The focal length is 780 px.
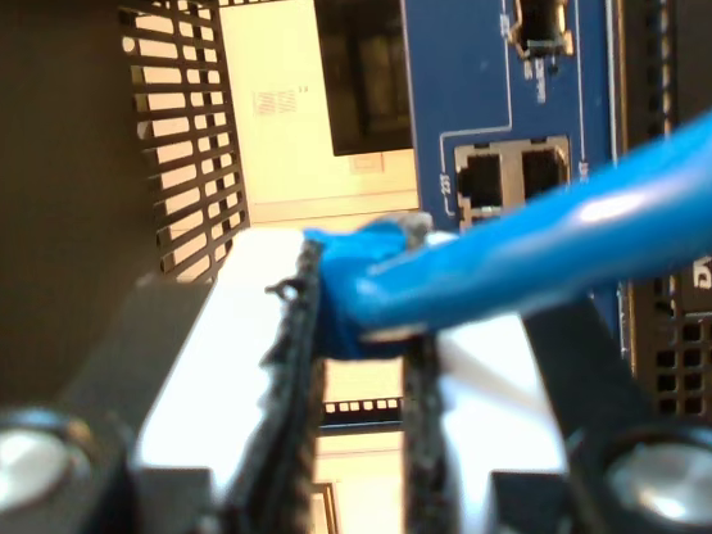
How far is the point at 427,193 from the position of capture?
7.24 inches

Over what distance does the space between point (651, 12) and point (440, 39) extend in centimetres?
4.5

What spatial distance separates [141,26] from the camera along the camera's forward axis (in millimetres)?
421

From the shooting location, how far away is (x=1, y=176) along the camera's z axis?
0.291 metres

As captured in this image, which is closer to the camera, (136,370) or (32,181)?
(136,370)

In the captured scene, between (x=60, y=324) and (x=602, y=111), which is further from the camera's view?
(x=60, y=324)

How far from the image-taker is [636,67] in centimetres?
16.5

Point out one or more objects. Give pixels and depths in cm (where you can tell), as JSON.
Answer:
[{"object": "cable", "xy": [570, 238]}, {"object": "blue switch panel", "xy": [506, 64], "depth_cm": 17.5}]

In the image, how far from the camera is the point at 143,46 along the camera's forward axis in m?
0.421

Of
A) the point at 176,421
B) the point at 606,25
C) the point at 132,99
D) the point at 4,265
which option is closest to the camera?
the point at 176,421

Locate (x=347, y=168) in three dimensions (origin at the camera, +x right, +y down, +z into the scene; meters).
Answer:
(-0.025, -0.274, 2.175)

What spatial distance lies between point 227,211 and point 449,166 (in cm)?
38.5

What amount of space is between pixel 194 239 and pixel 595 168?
1.103ft

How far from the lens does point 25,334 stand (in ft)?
0.981

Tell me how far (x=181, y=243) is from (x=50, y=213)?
0.453 feet

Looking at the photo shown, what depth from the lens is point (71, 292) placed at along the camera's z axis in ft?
1.093

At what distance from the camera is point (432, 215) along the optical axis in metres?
0.185

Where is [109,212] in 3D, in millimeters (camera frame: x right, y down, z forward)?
(-114, -25, 370)
